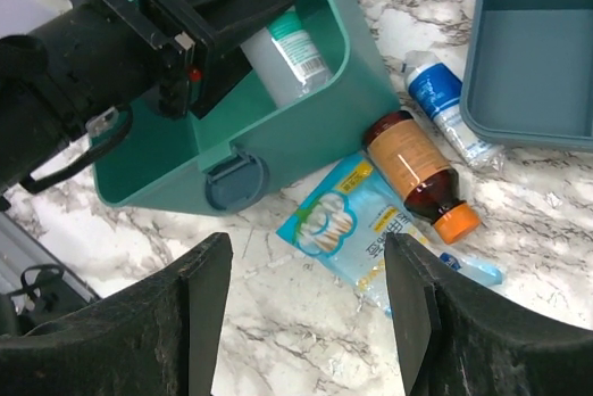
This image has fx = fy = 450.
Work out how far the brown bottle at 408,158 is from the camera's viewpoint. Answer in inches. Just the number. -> 12.2
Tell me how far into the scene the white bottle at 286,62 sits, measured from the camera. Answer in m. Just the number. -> 0.286
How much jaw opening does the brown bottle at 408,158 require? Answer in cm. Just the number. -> 4.0
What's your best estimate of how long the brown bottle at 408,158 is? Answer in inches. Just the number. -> 4.0
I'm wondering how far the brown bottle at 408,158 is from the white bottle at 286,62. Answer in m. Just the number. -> 0.105
